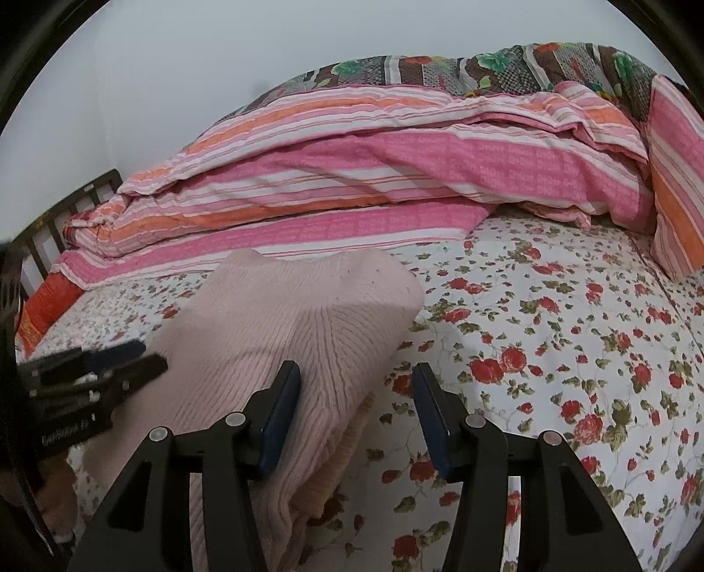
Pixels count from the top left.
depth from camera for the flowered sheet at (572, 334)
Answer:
15.9 cm.
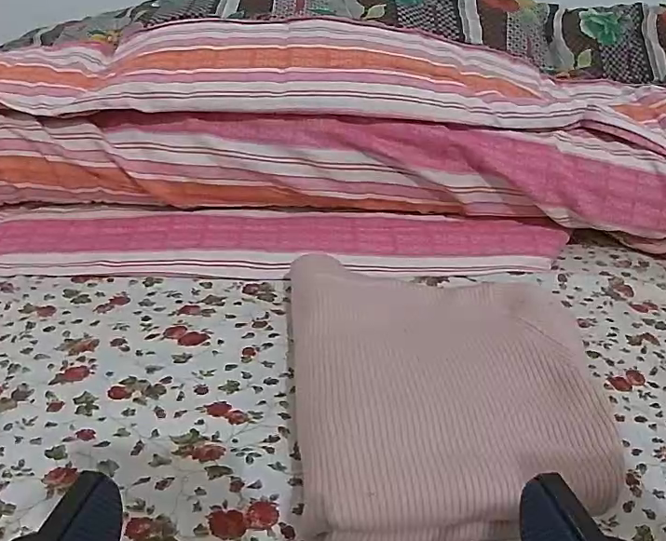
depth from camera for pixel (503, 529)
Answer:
29.4 cm.
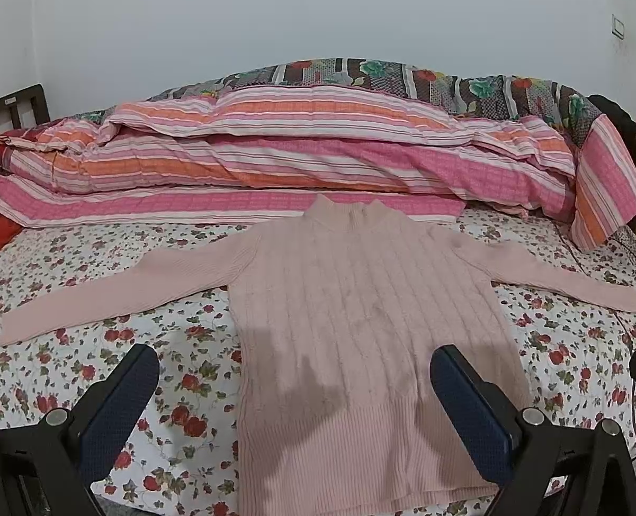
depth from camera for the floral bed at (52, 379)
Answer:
27.7 cm.
